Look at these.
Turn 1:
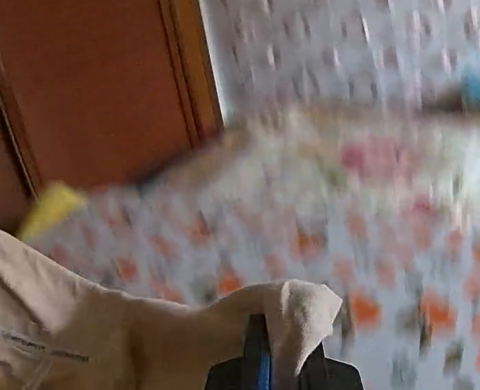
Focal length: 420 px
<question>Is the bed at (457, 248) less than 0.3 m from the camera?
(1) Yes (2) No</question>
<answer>(2) No</answer>
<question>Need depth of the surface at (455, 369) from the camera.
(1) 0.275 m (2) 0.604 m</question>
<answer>(1) 0.275 m</answer>
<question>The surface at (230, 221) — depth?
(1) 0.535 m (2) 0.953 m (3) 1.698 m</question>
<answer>(1) 0.535 m</answer>
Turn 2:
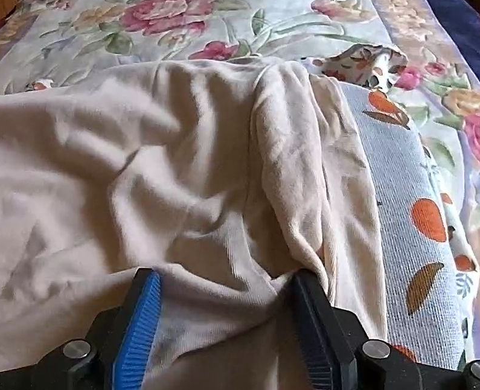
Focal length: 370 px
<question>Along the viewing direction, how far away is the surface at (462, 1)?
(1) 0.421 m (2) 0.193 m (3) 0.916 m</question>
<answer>(3) 0.916 m</answer>
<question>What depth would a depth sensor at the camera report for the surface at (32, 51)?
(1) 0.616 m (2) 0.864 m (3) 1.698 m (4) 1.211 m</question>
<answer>(2) 0.864 m</answer>
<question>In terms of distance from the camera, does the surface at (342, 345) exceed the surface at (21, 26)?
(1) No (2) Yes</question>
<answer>(1) No</answer>
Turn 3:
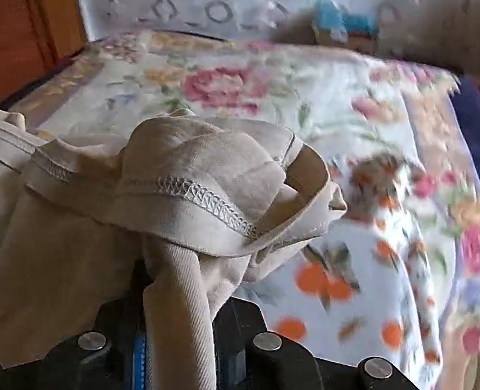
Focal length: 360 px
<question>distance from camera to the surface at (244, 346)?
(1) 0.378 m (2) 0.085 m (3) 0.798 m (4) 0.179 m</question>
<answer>(2) 0.085 m</answer>
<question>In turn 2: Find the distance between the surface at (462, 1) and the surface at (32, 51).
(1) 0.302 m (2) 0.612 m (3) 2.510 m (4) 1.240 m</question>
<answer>(4) 1.240 m</answer>
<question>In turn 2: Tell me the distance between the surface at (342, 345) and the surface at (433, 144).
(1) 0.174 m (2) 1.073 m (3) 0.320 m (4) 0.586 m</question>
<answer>(4) 0.586 m</answer>
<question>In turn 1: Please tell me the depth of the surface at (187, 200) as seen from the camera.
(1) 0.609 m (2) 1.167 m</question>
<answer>(1) 0.609 m</answer>
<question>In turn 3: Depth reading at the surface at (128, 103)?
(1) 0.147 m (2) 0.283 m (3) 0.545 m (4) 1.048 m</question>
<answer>(4) 1.048 m</answer>
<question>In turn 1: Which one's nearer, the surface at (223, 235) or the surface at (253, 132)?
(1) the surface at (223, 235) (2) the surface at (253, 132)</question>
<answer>(1) the surface at (223, 235)</answer>
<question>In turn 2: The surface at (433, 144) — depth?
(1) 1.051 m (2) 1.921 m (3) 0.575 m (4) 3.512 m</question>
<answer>(3) 0.575 m</answer>
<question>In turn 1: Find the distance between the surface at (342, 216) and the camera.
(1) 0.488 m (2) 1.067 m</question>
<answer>(1) 0.488 m</answer>
